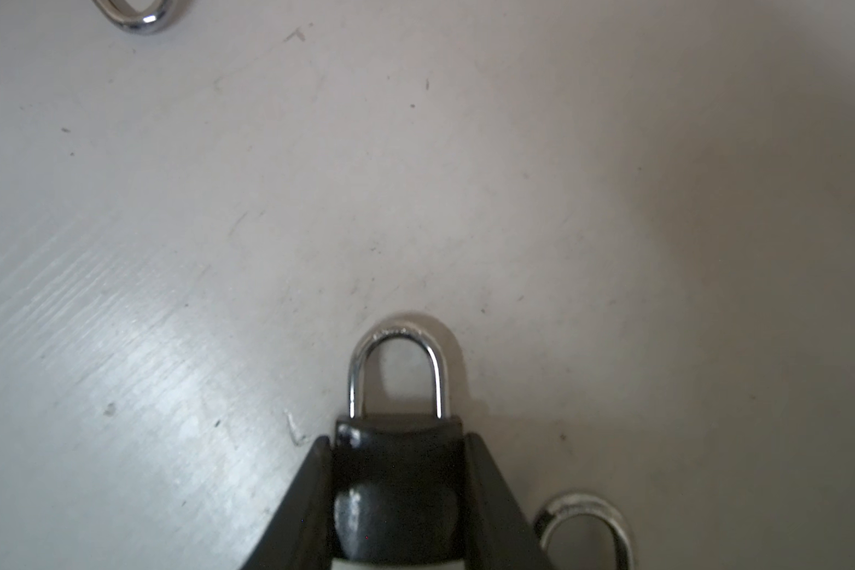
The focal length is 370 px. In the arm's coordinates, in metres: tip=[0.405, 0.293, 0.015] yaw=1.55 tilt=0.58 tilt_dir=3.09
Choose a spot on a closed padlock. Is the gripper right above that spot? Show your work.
Closed padlock: at (395, 473)
Spot straight below the gripper: (395, 456)
Gap right in the image ≈ 0.000 m
Gap up in the image ≈ 0.000 m
Image right, in the arm's axes = (cos(yaw), sin(yaw)) = (cos(1.55), sin(1.55)) = (0.021, 1.000)
Image up, in the arm's axes = (-sin(yaw), cos(yaw)) = (-1.000, 0.021)
Move = gap right × image right + gap up × image up = 0.000 × (0.021, 1.000) + 0.000 × (-1.000, 0.021) = (0.000, 0.000) m
Goal = tip + move = (0.405, 0.293) + (0.000, 0.000) = (0.405, 0.293) m
Length of the move = √(0.000² + 0.000²) = 0.000 m
Lined up (within 0.02 m)? 0.000 < 0.02, so yes
